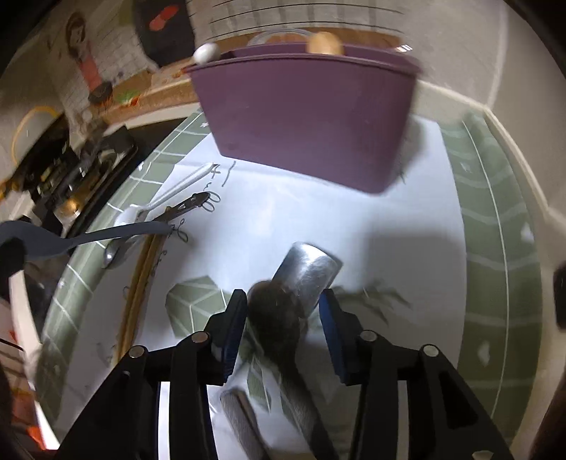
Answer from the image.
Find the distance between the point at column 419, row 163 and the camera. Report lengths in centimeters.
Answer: 18.1 cm.
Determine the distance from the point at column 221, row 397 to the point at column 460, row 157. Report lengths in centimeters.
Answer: 32.2 cm.
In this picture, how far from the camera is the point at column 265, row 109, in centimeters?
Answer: 14.3 cm.
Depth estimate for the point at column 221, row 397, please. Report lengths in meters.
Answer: 0.102 m.
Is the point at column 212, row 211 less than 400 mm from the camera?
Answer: Yes.
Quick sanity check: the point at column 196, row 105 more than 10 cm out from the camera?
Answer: Yes.
